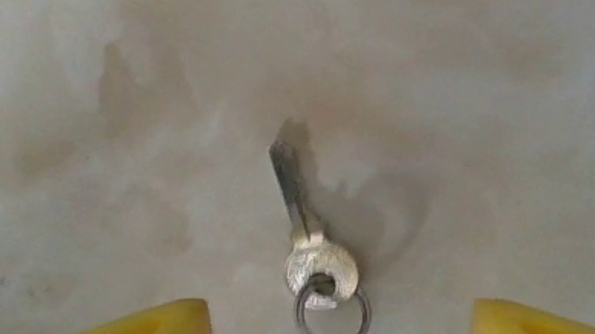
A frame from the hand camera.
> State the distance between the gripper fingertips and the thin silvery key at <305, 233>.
3.0 cm
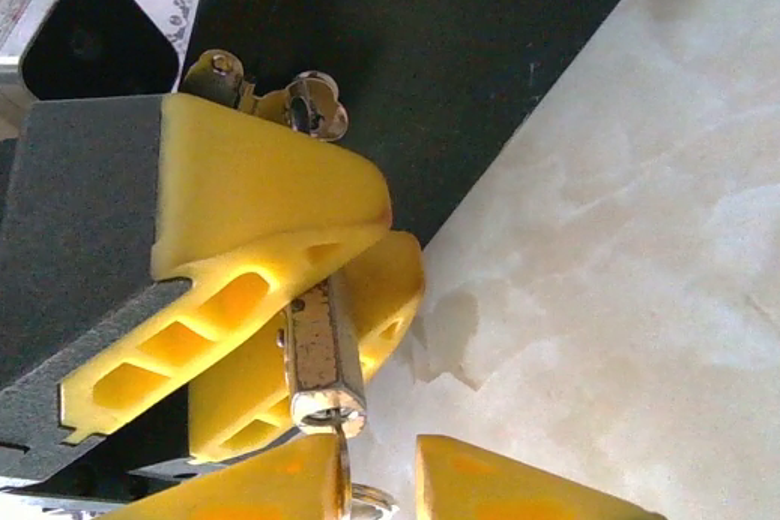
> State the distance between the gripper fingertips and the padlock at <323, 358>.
1.9 cm
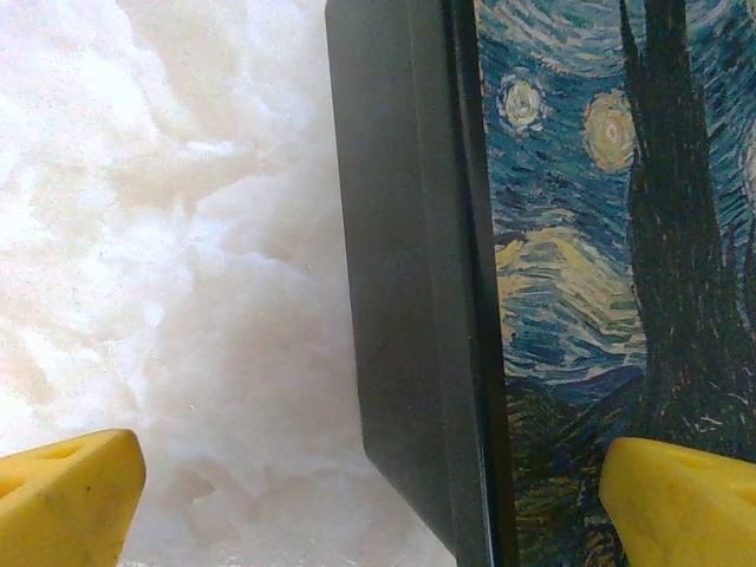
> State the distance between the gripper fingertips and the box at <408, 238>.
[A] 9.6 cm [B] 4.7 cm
B
